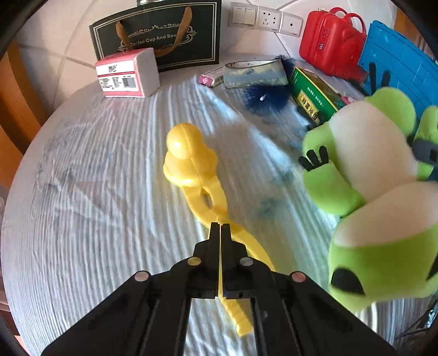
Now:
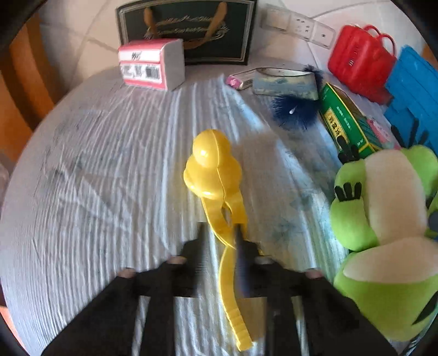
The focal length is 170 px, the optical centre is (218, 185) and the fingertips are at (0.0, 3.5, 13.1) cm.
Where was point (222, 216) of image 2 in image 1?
[203, 201]
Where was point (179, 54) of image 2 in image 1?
[152, 62]
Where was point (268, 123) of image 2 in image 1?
[240, 112]
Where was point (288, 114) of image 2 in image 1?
[259, 101]
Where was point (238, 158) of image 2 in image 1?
[214, 148]
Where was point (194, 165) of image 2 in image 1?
[171, 158]
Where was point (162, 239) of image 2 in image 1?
[151, 229]
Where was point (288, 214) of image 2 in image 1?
[270, 191]
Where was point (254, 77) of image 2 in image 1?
[224, 73]
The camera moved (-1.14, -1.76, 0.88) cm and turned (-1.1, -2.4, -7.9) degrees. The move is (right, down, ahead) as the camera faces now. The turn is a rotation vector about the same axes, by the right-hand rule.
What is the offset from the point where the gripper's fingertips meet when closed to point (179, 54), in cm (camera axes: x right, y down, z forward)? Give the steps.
In image 1: (152, 62)
Lens distortion: too large to triangulate
Depth by eye ≈ 19.9 cm
Right of the camera ≈ -6.0 cm
Down from the camera ≈ -20.3 cm
Offset = (right, down, depth) - fingertips = (-6.0, -20.3, 19.9) - (0.0, 3.5, 13.1) = (-6.0, -23.8, 6.8) cm
Between the fingers? no
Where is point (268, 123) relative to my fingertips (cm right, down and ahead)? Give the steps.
In image 1: (240, 112)
Lens distortion: small
With the camera's turn undone = (240, 112) rotated by (1.1, 2.4, 7.9) degrees = (258, 112)
Shift in y = 112 - 123 = -11 px
Pixels from centre = 112 - 185 = -73 px
Depth = (focal length · move down - pixels from centre · move ahead) / shift = (170 · (-1.76) - (-73) · 0.88) / (-11) = (-299.2 - (-64.24)) / (-11) = -234.96 / (-11) = 21.4 cm
Right of the camera ≈ 6.8 cm
Down from the camera ≈ -8.6 cm
Offset = (right, down, depth) - fingertips = (6.8, -8.6, 21.4) - (0.0, 3.5, 13.1) = (6.8, -12.1, 8.3) cm
Between the fingers? no
